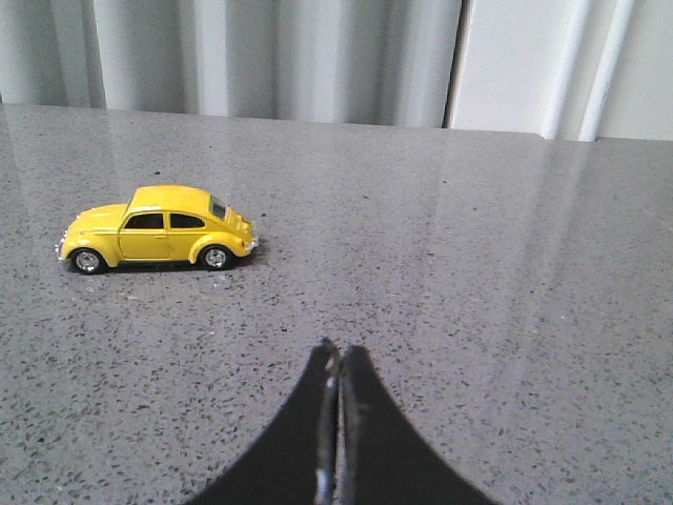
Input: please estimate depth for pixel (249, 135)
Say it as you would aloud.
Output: Fifty-eight centimetres
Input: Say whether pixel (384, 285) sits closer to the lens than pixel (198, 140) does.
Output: Yes
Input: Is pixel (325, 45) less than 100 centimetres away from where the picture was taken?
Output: Yes
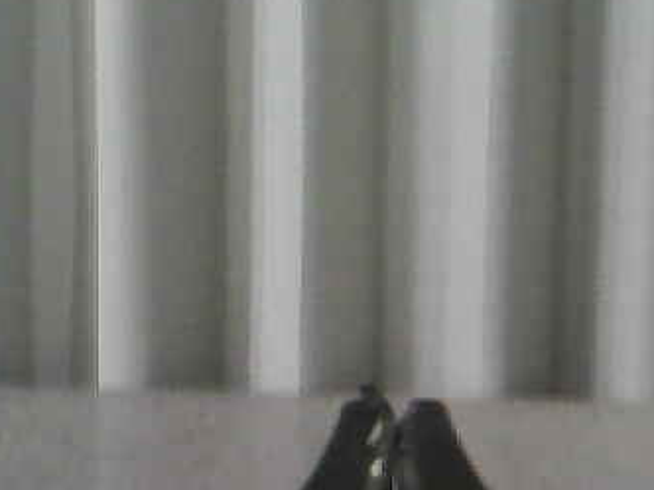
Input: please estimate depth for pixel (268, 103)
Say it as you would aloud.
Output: Seventy-one centimetres
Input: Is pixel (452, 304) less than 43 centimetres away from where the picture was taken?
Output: No
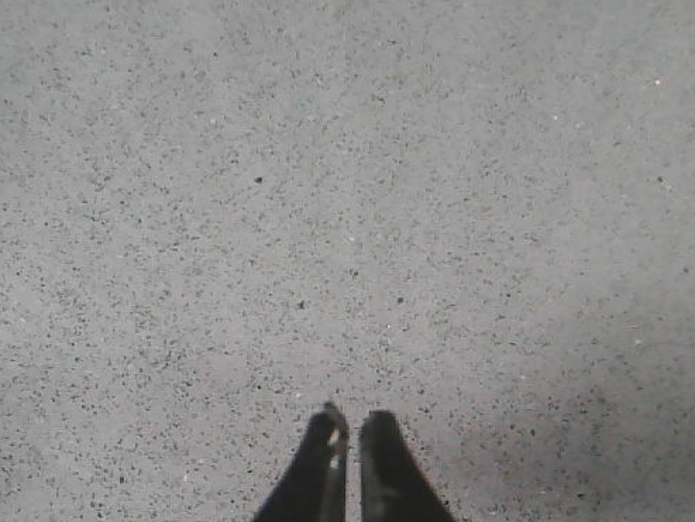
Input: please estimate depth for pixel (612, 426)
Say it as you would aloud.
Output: Thirty-eight centimetres
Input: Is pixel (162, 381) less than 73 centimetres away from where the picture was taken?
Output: Yes
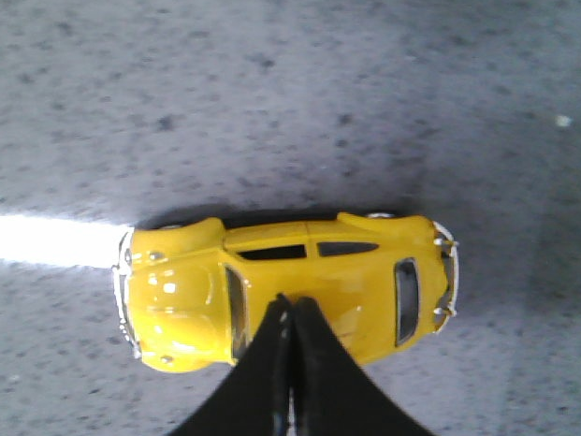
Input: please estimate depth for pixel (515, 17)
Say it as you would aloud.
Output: Fifteen centimetres
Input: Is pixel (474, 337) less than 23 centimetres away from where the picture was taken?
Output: Yes
